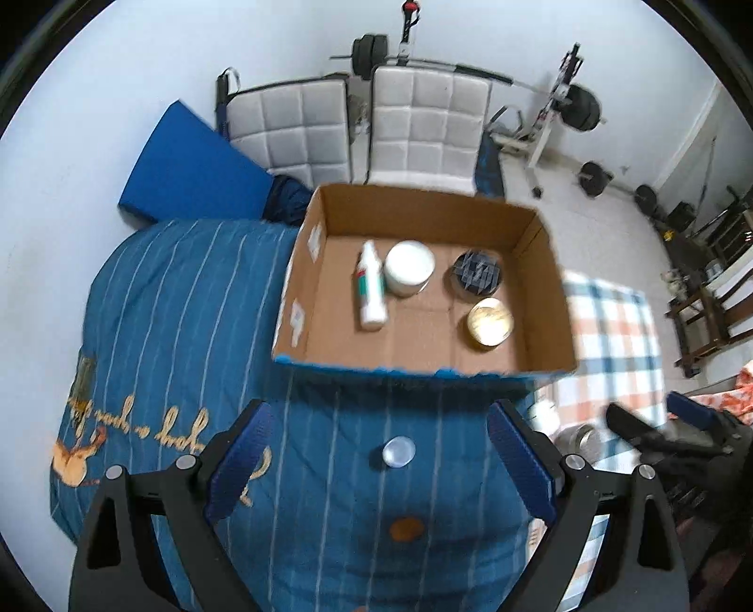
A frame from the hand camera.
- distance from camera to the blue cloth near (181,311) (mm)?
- 403mm.
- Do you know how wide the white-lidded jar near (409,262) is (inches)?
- 2.7in.
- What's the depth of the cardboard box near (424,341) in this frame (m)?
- 0.424m.
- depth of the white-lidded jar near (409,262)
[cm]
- 41.0cm.
